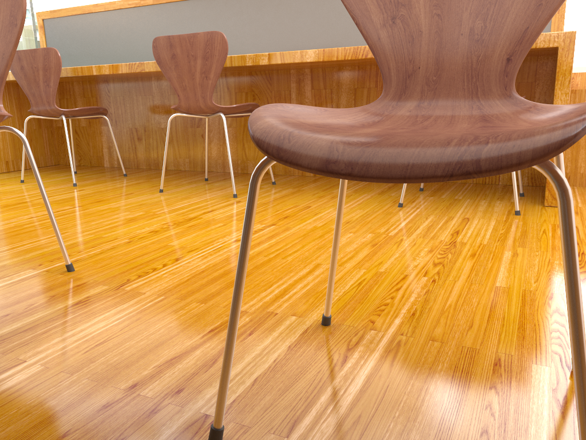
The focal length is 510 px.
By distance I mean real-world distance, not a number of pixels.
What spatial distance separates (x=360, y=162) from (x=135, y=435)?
45 cm

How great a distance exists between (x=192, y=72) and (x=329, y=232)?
103 cm

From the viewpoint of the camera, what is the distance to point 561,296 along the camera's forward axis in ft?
3.41

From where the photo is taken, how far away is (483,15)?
0.69m

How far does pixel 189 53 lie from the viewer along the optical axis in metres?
2.13

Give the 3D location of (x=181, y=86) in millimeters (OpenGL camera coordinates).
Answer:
(-487, 582, -2220)

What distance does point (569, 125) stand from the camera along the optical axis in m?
0.43

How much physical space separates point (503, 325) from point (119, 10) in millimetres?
3029

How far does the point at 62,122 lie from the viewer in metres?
3.49

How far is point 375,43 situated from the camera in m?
0.75

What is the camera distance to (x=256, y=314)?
0.99 m

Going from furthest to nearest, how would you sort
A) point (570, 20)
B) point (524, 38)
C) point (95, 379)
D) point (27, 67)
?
point (570, 20), point (27, 67), point (95, 379), point (524, 38)

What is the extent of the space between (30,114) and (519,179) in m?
3.01

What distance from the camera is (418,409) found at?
2.22 ft

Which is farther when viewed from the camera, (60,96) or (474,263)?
(60,96)

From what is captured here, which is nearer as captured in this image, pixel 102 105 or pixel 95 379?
pixel 95 379

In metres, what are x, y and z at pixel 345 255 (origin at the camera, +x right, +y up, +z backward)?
(0.14, -0.09, -1.35)

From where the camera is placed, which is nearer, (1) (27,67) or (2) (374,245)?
(2) (374,245)

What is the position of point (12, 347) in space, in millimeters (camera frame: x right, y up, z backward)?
(-487, -221, -880)

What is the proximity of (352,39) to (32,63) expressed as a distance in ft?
5.29

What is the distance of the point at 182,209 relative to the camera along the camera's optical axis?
1.98m

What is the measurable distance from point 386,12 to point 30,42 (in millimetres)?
7650

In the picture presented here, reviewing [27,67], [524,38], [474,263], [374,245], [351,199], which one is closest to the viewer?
[524,38]
